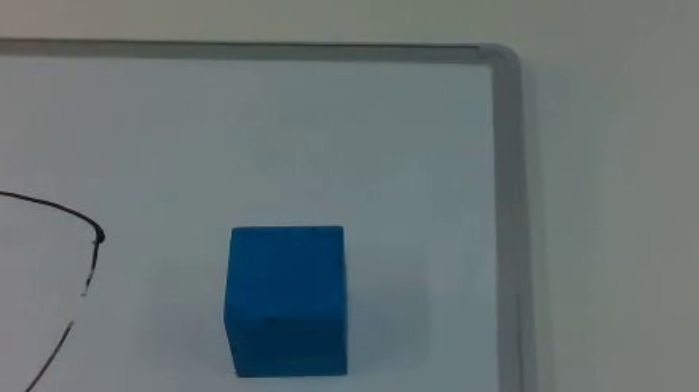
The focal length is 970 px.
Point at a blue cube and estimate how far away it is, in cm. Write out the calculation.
Pixel: (288, 300)
Opposite edges: (285, 227), (285, 376)
Span in pixels = 376 − 227 = 149 px
Physical span ≈ 6.6 cm
Distance = focal length × physical span ÷ span in pixels = 970 × 6.6 ÷ 149 = 43.0 cm
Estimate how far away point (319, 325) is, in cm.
39.5
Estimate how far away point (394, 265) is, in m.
0.47
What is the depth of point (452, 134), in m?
0.52
